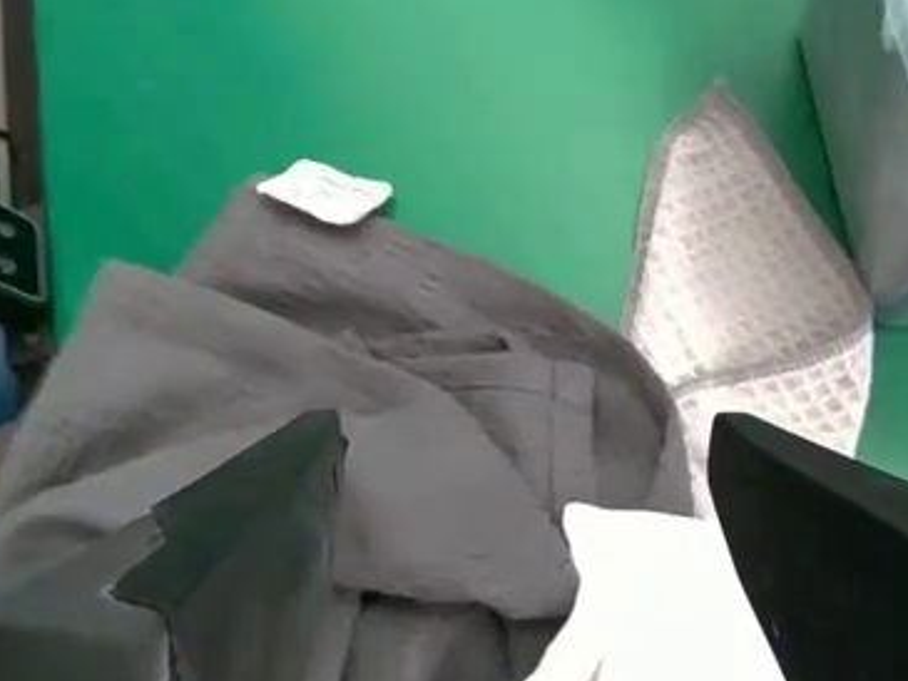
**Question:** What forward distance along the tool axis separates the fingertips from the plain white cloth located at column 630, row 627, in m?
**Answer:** 0.084

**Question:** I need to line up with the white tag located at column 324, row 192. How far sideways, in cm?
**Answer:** left: 6.8

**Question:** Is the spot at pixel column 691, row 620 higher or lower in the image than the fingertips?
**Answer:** lower

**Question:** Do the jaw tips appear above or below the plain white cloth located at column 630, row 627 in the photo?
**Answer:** above

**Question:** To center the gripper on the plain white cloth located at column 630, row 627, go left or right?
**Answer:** right

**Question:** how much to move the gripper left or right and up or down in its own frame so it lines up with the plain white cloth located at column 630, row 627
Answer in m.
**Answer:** right: 0.038; down: 0.108

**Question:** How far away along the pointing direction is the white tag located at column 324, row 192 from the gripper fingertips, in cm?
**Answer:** 24.4

